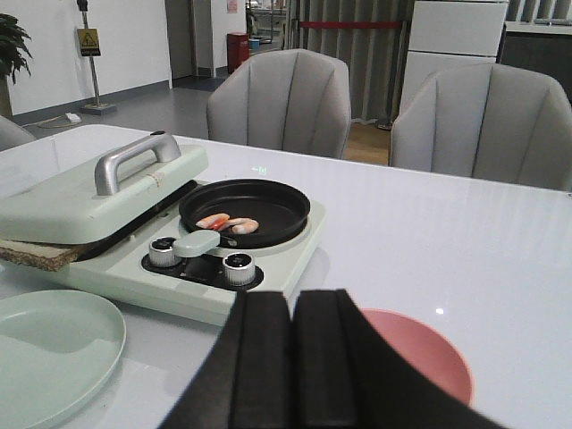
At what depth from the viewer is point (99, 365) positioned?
0.41 metres

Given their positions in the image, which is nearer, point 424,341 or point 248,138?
point 424,341

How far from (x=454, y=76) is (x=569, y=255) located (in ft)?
2.52

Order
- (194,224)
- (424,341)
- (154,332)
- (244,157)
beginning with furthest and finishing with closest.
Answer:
(244,157)
(194,224)
(154,332)
(424,341)

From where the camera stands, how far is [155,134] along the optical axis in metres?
0.55

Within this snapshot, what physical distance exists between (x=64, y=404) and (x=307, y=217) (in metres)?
0.32

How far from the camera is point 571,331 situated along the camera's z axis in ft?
1.57

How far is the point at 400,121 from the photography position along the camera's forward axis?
1228 mm

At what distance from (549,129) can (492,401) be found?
972 mm

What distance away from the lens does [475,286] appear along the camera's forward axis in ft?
1.80

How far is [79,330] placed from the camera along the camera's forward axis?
0.45 m

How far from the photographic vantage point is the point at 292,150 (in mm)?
1466

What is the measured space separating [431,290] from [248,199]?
26.7 cm

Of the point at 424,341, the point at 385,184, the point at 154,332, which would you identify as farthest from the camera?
the point at 385,184

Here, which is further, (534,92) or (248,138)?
(248,138)

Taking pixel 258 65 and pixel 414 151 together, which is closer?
pixel 414 151

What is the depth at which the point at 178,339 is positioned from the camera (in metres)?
0.45

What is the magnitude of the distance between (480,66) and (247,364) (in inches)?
54.08

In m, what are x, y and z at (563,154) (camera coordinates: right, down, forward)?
(0.699, -0.125, 1.109)

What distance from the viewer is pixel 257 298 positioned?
0.10 metres

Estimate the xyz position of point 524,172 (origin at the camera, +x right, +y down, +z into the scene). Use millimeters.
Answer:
(648, -87, 1196)

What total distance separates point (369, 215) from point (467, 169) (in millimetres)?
708

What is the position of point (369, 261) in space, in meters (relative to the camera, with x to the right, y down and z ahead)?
(0.116, 0.077, 0.592)
